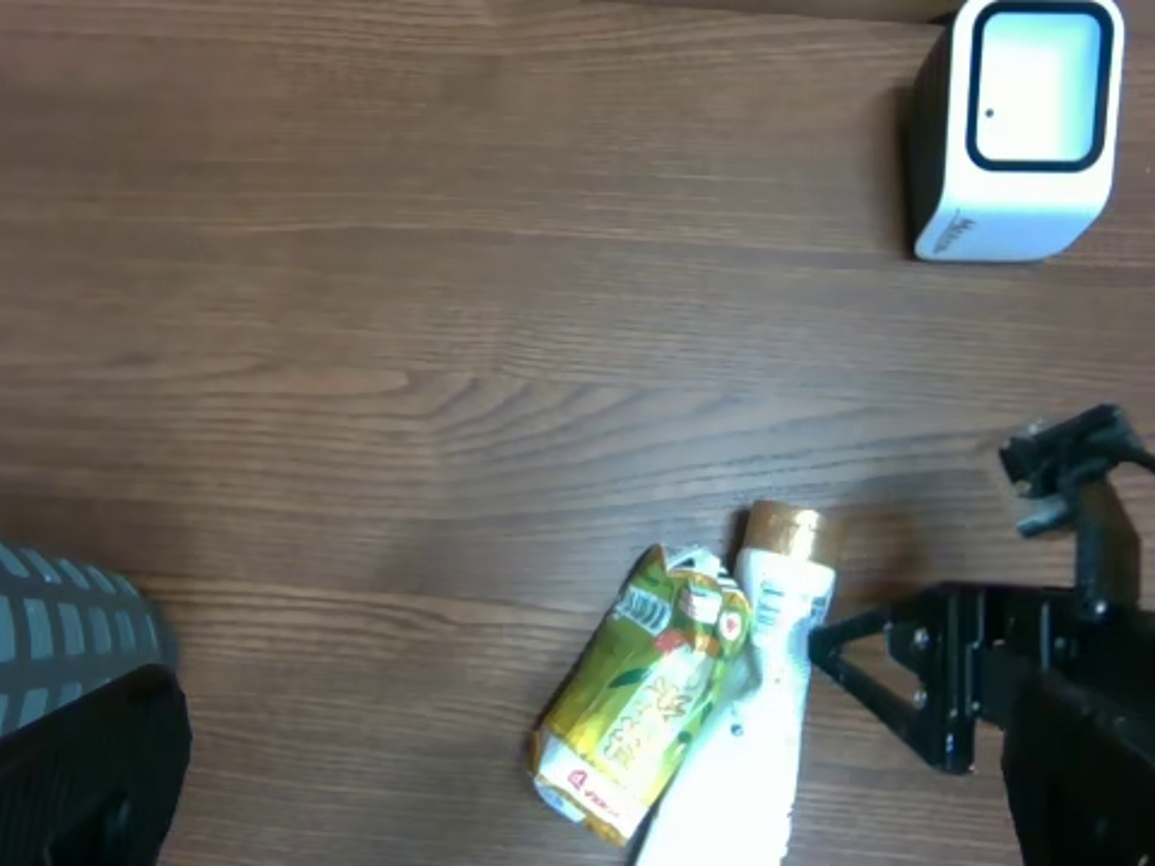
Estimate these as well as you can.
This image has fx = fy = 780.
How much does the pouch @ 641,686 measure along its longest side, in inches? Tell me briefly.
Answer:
Approximately 5 inches.
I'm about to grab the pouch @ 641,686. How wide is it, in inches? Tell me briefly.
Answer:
roughly 3 inches
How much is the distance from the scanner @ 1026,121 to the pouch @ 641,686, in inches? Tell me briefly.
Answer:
About 14 inches.
